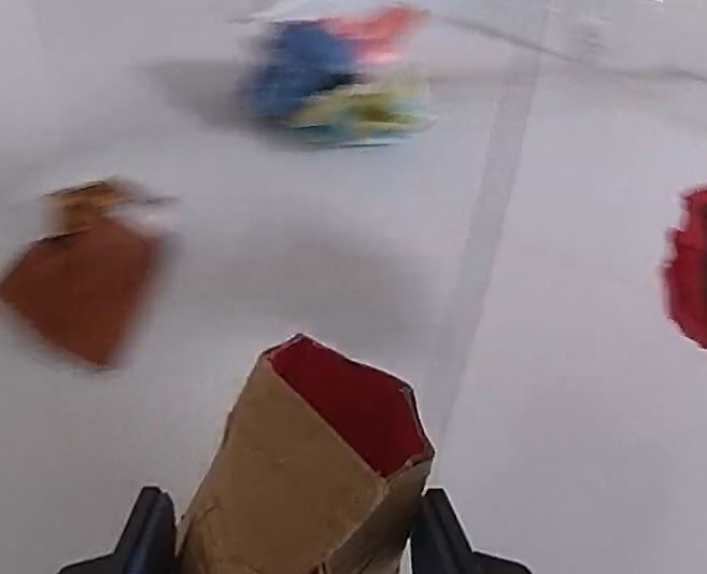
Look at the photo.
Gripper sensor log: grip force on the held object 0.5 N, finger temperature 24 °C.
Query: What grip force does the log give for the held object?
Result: 0.5 N
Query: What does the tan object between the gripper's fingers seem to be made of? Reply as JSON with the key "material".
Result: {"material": "cardboard or stiff paper"}
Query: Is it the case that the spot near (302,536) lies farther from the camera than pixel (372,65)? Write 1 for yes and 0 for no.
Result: 0
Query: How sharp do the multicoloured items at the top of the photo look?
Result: Badly blurred, as if by motion
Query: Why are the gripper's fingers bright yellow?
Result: The gripper's fingers are not yellow; they are black.
